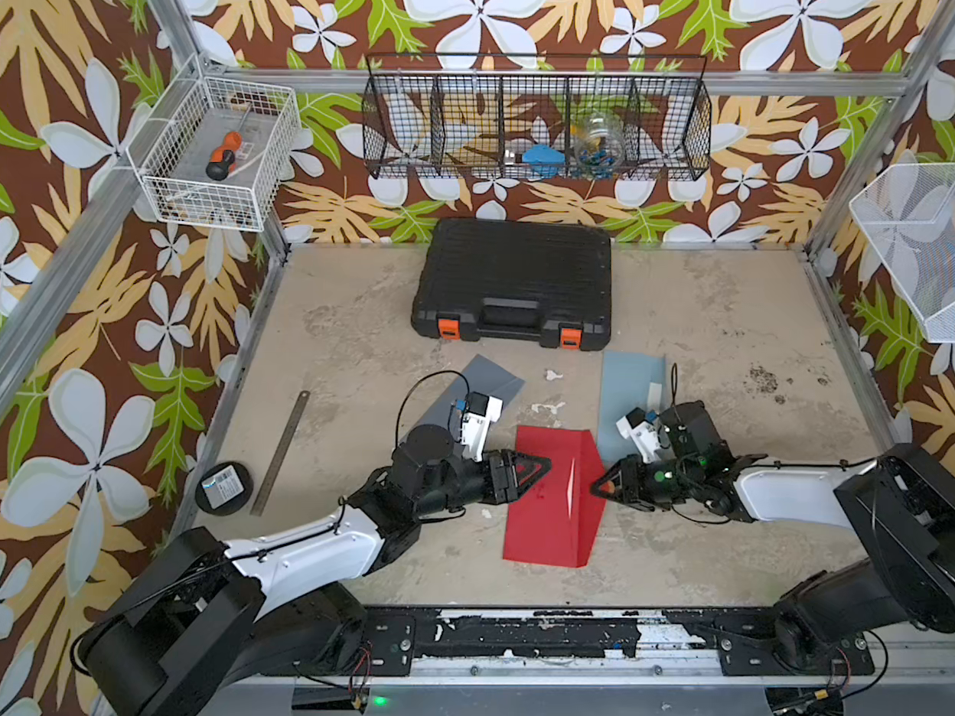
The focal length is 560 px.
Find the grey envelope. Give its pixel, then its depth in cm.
(484, 377), 103.2 cm
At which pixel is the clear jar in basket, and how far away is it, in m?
(598, 151), 0.983 m
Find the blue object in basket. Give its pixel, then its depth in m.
(545, 159), 0.965 m
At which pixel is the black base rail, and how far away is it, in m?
(471, 642), 0.765 m
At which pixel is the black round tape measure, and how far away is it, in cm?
(223, 487), 87.5 cm
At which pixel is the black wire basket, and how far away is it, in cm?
(453, 116), 99.8 cm
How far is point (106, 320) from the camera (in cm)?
74.1
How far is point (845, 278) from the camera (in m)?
1.175
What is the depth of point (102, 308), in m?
0.733
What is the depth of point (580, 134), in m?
0.945
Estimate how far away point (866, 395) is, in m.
1.040
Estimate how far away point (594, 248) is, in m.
1.128
